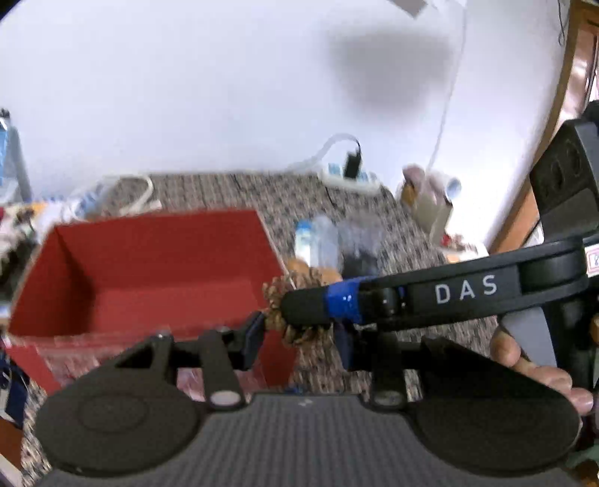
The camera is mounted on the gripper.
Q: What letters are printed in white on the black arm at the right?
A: DAS
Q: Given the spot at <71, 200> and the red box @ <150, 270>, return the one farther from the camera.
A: the spot at <71, 200>
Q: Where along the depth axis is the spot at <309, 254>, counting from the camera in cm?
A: 47.4 centimetres
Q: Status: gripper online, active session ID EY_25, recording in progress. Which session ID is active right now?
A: The active session ID is EY_25.
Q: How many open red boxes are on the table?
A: Just one
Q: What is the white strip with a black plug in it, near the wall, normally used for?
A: Supplying power to electrical devices
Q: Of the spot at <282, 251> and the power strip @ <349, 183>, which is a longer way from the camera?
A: the power strip @ <349, 183>
